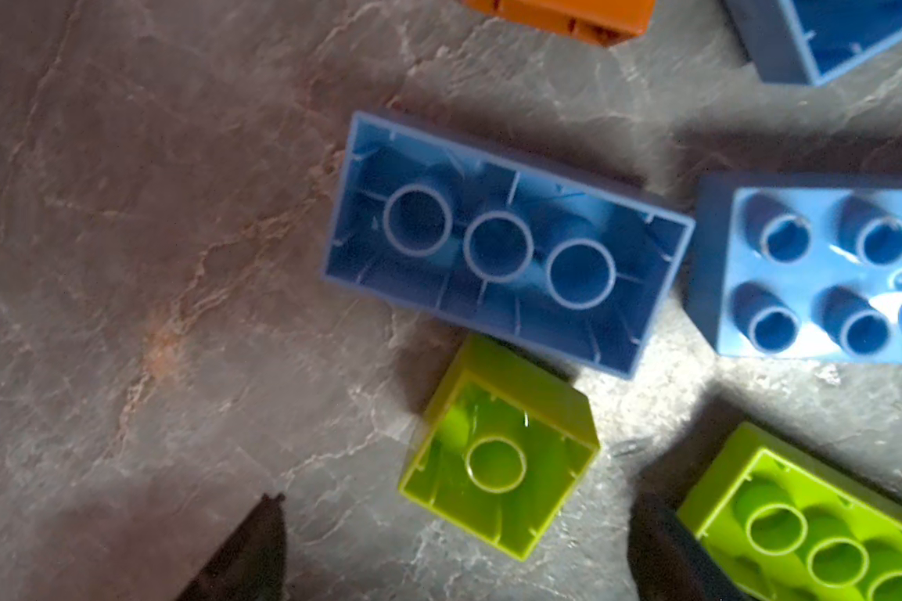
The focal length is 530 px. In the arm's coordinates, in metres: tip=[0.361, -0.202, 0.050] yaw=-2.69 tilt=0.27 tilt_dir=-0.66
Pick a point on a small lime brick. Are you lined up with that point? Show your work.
Small lime brick: at (497, 448)
Spot straight below the gripper: (465, 450)
Offset right in the picture: about 0.007 m
Offset up in the picture: about 0.000 m
Picture right, in the arm's axes = (cos(yaw), sin(yaw)) = (cos(-2.69), sin(-2.69)) = (-0.900, -0.436)
Picture up, in the arm's axes = (-sin(yaw), cos(yaw)) = (0.436, -0.900)
Move = offset right * picture right + offset up * picture up = 0.007 * (-0.900, -0.436) + 0.000 * (0.436, -0.900) = (-0.006, -0.003) m
Target = tip + move = (0.361, -0.202) + (-0.006, -0.003) = (0.355, -0.205) m
Distance to move = sqrt((-0.006)^2 + (-0.003)^2) = 0.007 m
Lined up (within 0.02 m)? 0.007 < 0.02, so yes
